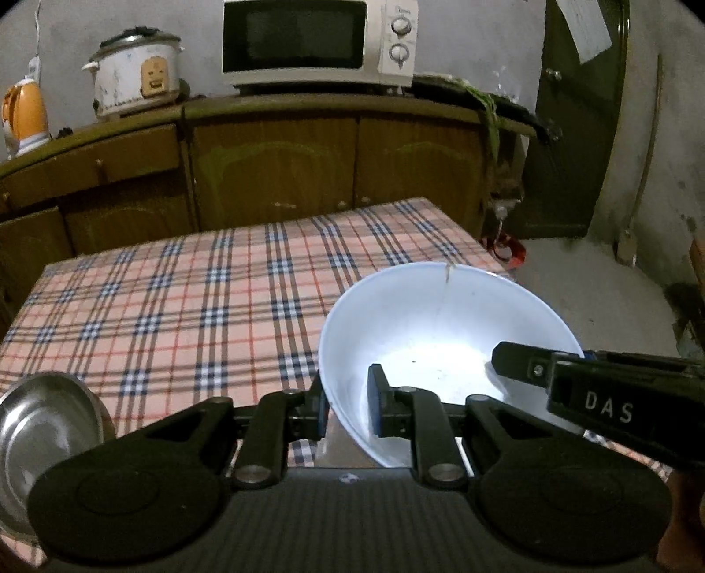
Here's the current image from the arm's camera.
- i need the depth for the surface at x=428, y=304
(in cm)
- 18.4 cm.
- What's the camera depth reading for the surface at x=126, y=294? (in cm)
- 42.8 cm.
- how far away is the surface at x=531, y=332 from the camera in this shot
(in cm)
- 16.1 cm.
